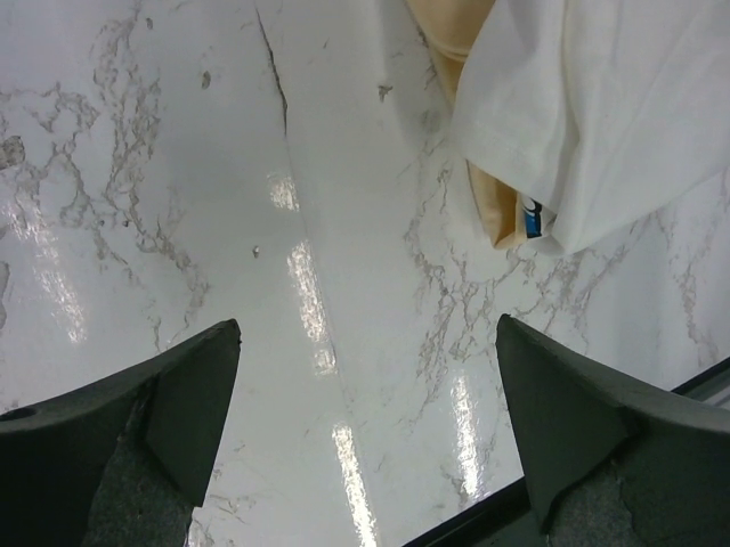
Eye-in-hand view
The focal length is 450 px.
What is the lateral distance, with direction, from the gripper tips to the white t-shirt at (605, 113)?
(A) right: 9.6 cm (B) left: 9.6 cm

A

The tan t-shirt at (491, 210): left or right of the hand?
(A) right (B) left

A

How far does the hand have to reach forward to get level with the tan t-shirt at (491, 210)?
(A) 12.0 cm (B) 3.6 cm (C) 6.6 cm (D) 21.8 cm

A

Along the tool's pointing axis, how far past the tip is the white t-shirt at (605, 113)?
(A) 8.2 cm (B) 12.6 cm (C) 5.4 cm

A

